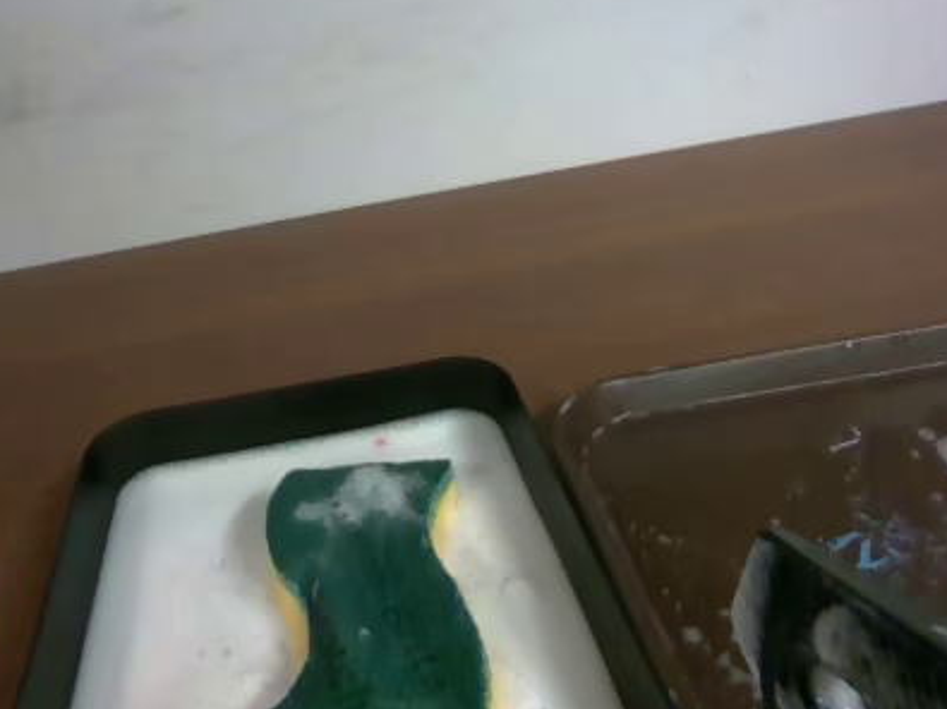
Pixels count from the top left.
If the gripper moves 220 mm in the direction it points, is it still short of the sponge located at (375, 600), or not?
no

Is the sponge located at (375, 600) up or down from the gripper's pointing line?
down

